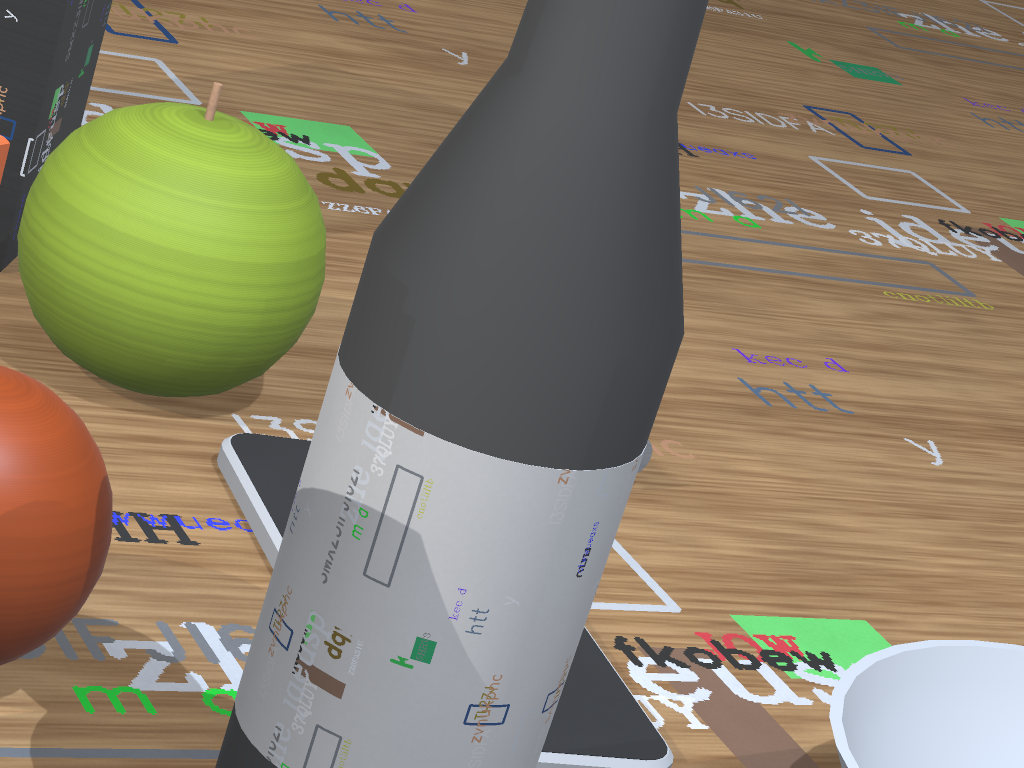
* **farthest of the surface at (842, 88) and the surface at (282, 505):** The surface at (842, 88).
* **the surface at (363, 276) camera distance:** 506 mm.
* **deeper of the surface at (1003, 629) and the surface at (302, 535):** The surface at (1003, 629).
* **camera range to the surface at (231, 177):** 733 mm.
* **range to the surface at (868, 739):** 651 mm.
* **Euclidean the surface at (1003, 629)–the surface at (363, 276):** 346 mm.
